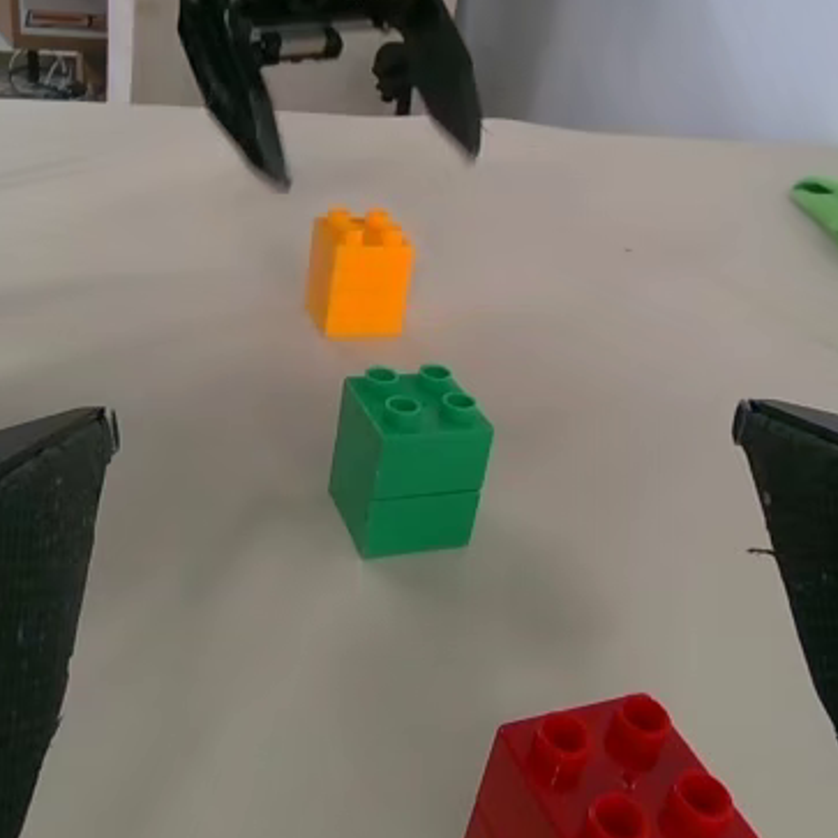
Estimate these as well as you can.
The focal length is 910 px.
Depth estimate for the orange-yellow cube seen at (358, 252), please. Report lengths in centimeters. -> ~33.7 cm
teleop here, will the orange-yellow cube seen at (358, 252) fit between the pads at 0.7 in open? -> no
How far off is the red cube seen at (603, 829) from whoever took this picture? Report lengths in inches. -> ~5.1 in
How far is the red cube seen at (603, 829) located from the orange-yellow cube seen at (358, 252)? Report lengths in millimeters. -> ~239 mm
